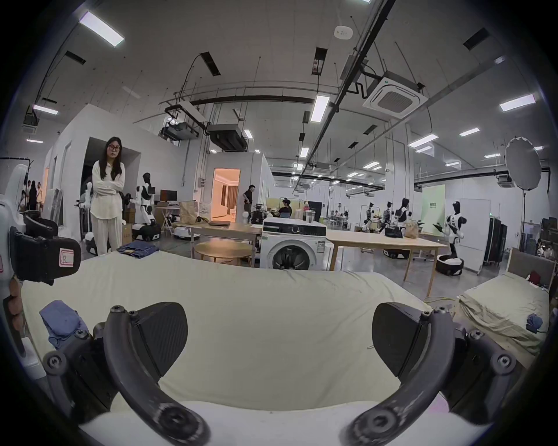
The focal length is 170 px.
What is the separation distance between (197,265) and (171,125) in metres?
5.709

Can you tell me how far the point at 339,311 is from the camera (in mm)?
589

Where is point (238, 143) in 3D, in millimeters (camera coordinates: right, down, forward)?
(-1483, -2897, 5474)

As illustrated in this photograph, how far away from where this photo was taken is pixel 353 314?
0.565m

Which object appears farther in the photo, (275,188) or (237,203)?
(275,188)

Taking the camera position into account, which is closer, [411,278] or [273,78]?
[411,278]

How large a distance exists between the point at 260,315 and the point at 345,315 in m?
0.338

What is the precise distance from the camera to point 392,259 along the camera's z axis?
11.129ft

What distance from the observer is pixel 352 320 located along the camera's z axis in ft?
1.730

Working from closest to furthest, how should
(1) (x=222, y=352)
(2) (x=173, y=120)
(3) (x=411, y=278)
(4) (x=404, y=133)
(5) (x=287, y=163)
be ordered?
(1) (x=222, y=352)
(3) (x=411, y=278)
(2) (x=173, y=120)
(4) (x=404, y=133)
(5) (x=287, y=163)

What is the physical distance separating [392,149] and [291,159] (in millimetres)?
5004

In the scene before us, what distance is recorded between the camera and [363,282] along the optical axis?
34.66 inches

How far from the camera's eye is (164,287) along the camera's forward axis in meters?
0.606

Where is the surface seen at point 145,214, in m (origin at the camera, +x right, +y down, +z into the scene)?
(-3.009, -0.187, 2.942)

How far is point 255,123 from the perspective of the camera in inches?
284.41

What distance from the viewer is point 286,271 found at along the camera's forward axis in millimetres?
1043

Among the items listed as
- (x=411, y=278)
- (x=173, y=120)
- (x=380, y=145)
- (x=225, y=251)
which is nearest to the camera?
(x=225, y=251)

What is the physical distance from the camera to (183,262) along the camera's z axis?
3.156 feet

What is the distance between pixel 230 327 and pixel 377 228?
6.672 m

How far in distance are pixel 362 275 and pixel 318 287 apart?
388 millimetres

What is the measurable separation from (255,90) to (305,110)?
8.459ft

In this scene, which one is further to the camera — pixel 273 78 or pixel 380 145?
pixel 380 145

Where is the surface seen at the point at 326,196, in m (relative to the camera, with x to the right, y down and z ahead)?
(2.363, -1.325, 7.864)
